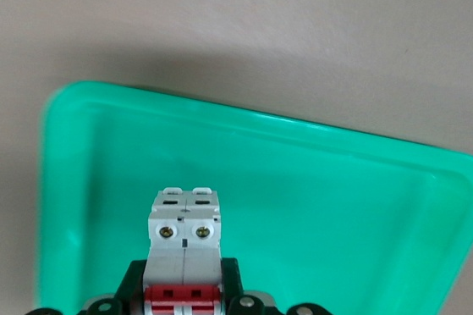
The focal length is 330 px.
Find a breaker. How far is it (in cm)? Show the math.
Position in the image: (183, 270)
Edges: (144, 272), (220, 270)
Apparent size = √((220 - 144)² + (272 - 270)²) = 76 px
Real size ≈ 3.4 cm
Distance from the camera = focal length · real size / apparent size = 330 · 3.4 / 76 = 14.8 cm
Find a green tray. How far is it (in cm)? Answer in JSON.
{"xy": [347, 221], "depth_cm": 27.6}
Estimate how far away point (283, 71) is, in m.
0.242
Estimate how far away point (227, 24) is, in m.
0.235
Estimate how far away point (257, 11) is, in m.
0.231
